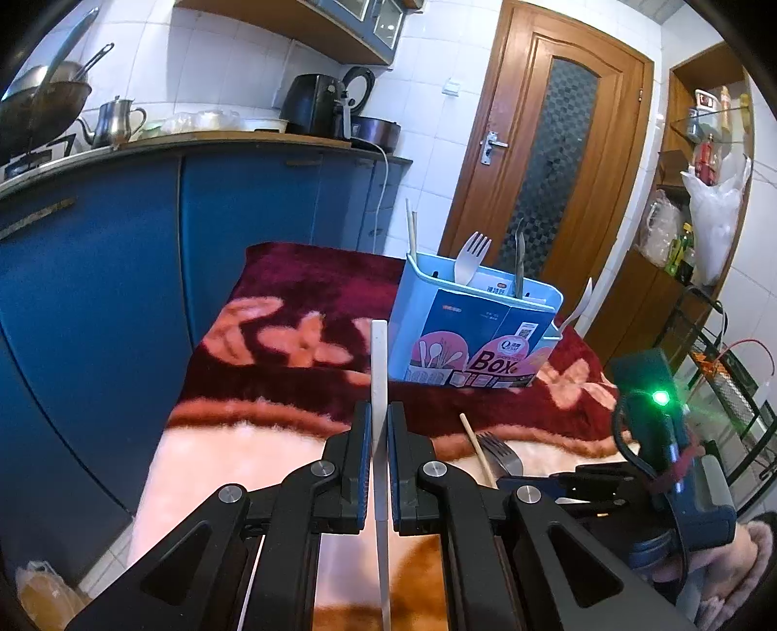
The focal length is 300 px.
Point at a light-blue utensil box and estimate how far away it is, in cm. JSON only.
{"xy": [479, 325], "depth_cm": 24.7}
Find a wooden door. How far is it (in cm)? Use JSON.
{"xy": [549, 160], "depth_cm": 110.2}
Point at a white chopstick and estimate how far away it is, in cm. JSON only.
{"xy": [379, 369], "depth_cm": 12.5}
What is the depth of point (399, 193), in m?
1.48
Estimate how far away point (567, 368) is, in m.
0.40
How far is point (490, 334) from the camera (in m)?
0.25
